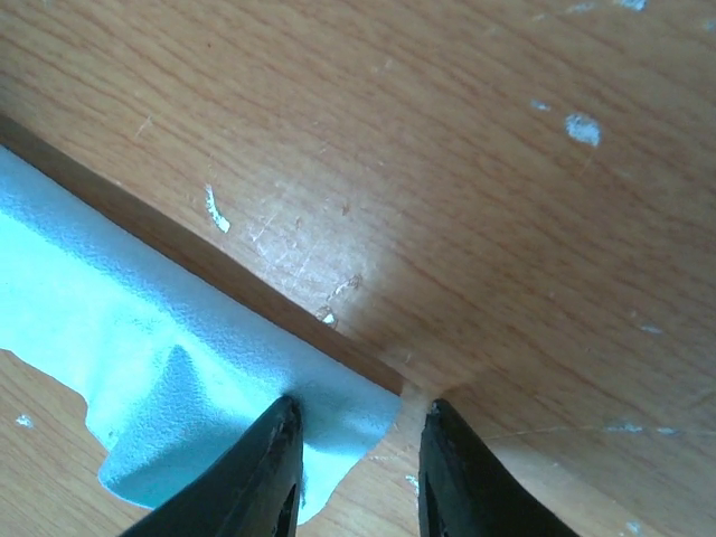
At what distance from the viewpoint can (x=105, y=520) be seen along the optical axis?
0.15m

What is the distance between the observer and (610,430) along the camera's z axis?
0.08m

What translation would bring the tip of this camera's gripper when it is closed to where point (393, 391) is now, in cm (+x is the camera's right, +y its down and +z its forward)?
(0.6, -0.5, 0.1)

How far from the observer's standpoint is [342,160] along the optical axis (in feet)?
0.28

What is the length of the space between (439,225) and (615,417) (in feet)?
0.17

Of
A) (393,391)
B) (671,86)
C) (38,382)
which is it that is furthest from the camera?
(38,382)

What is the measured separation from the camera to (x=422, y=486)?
0.09 metres

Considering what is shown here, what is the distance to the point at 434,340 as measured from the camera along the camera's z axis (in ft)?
0.29

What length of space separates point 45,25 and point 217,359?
8.3 cm

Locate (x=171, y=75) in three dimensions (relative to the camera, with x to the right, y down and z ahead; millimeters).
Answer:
(-38, -39, 89)

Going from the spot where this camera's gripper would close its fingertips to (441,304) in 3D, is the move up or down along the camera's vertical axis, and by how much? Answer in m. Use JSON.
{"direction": "up", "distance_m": 0.025}

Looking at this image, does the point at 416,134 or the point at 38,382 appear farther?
the point at 38,382

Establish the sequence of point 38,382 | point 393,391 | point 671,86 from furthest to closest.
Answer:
point 38,382 → point 393,391 → point 671,86

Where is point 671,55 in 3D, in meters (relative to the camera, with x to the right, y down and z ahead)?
(0.046, -0.031, 0.064)

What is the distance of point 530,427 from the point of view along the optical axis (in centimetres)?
8.9

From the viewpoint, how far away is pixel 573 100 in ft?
0.23

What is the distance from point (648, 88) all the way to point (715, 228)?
25 millimetres

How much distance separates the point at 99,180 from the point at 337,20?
6.8 cm

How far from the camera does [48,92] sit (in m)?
0.10

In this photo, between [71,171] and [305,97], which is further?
[71,171]

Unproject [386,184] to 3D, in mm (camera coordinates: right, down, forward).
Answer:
(5, -16, 83)

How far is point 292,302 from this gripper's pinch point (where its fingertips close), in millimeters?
29

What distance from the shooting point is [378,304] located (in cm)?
9.1

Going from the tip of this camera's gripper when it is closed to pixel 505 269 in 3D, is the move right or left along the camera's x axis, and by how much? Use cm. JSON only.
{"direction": "right", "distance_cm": 2.6}

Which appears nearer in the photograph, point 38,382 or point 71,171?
point 71,171

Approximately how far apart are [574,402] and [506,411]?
13mm
